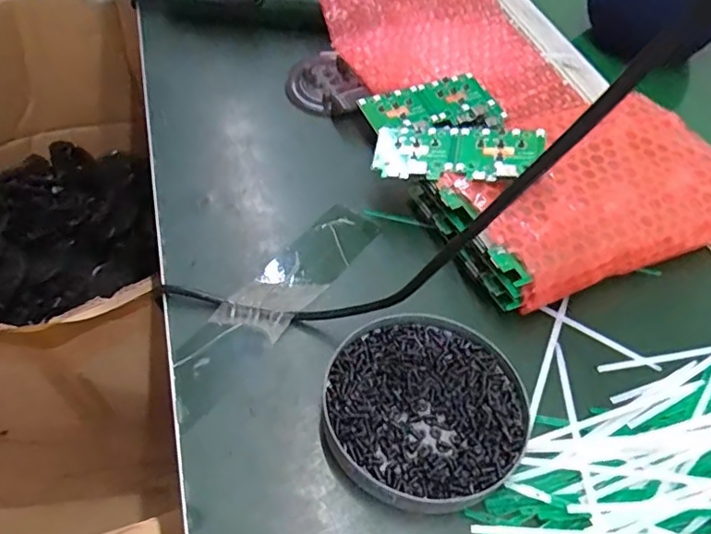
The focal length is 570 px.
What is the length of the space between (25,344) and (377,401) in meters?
0.350

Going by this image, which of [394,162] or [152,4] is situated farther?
[152,4]

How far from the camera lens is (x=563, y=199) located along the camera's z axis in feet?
1.325

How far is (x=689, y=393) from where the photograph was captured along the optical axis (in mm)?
363

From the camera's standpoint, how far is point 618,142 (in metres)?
0.443

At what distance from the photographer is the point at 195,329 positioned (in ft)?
1.188

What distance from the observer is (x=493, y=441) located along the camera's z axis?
311mm

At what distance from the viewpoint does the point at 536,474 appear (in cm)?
31.5

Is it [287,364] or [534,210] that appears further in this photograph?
[534,210]

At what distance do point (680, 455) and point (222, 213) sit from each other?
0.341m

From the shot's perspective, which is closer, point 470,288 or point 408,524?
point 408,524

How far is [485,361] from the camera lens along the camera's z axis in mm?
342

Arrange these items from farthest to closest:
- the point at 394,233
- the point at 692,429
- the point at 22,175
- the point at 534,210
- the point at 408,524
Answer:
the point at 22,175
the point at 394,233
the point at 534,210
the point at 692,429
the point at 408,524

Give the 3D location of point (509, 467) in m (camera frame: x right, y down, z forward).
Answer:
(0.079, 0.105, 0.302)

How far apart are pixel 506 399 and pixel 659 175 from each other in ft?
0.697

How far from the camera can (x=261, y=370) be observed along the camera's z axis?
1.137 feet

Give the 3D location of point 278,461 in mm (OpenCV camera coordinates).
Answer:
(-44, 110, 315)

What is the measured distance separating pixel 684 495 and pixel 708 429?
0.051 metres

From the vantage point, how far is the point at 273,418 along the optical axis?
330 millimetres

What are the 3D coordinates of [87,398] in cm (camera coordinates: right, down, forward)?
(-31.1, 15.3, 62.7)

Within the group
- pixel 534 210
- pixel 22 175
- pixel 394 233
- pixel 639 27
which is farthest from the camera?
pixel 22 175

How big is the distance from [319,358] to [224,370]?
6.0 centimetres

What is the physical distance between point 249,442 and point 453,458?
114mm
